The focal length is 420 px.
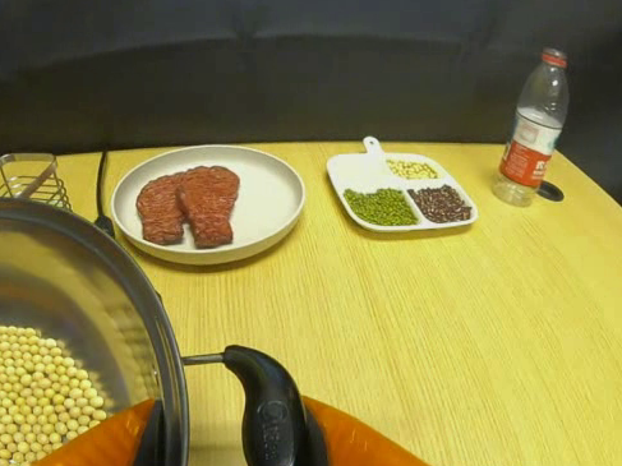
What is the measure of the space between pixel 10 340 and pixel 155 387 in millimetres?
119

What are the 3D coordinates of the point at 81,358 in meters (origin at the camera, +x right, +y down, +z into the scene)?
(-0.116, 0.076, 0.179)

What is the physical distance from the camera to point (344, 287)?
1.196ft

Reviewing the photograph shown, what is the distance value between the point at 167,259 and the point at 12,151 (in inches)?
15.61

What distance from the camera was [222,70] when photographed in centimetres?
48.7

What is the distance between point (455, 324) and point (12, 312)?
0.338 metres

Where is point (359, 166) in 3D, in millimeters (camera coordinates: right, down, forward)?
(63, -94, 511)

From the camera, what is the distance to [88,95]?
1.546ft

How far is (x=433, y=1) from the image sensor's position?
0.460 m

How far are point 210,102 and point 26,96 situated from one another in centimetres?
27.1

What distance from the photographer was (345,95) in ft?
1.775

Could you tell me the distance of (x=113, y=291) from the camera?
162 mm

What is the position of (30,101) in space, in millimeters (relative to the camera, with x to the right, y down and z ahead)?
(-386, -219, 452)

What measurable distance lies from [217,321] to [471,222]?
0.294 m

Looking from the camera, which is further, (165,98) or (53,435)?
(165,98)

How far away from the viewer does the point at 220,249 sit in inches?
13.65

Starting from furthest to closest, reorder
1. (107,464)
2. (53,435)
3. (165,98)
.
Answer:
1. (165,98)
2. (53,435)
3. (107,464)

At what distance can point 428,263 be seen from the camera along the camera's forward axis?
1.308ft

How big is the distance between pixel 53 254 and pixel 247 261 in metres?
0.217

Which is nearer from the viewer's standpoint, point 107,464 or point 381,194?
point 107,464

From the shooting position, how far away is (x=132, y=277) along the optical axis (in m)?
0.151

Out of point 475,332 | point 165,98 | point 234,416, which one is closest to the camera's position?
point 234,416

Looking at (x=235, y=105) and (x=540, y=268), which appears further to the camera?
(x=235, y=105)
